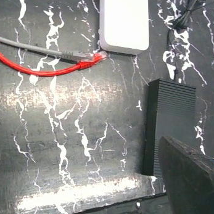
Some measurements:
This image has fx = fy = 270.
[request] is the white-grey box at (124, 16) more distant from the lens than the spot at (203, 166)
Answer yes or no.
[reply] yes
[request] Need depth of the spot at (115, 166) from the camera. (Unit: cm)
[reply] approximately 37.6 cm
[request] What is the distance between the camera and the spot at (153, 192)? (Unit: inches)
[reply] approximately 15.5 in
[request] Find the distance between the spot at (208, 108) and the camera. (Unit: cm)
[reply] approximately 45.6 cm
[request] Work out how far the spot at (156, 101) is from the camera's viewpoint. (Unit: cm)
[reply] approximately 39.1 cm
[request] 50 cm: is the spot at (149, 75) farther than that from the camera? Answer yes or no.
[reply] no
